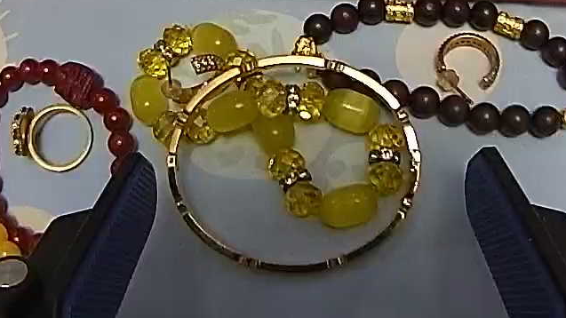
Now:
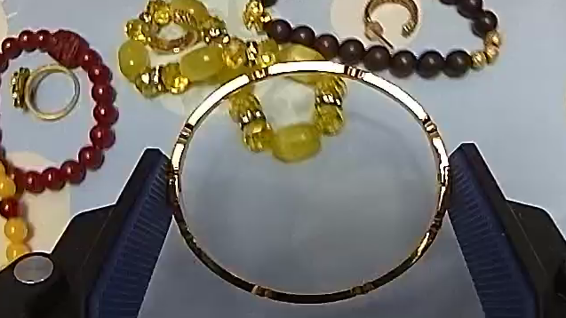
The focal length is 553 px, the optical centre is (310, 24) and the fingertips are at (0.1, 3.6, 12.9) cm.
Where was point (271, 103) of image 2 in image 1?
[326, 164]
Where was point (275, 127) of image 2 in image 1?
[325, 190]
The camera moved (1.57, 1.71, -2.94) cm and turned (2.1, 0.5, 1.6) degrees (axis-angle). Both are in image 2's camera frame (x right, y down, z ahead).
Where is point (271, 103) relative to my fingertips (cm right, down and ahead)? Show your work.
Match in image 1: (326, 164)
Lens distortion: small
Corrected for the turn = (326, 164) rotated by (-2.1, -0.5, -1.6) degrees = (326, 185)
Disparity in y = 185 - 103 = 82 px
Pixels from centre = 185 - 24 = 161 px
Depth = (focal length · move down - pixels from centre · move ahead) / disparity = (553 · 1.71 - 161 · (-2.94)) / 82 = (945.63 - (-473.34)) / 82 = 1418.97 / 82 = 17.3 cm
Right of the camera = (x - centre x) · depth / focal length = (271 - 310) · 17.3 / 553 = -1.2 cm
Down from the camera = (y - centre y) · depth / focal length = (103 - 24) · 17.3 / 553 = 2.5 cm
Offset = (right, down, depth) - fingertips = (-1.2, 2.5, 17.3) - (0.1, 3.6, 12.9) = (-1.3, -1.1, 4.4) cm
Would closing now pinch that exact spot? no
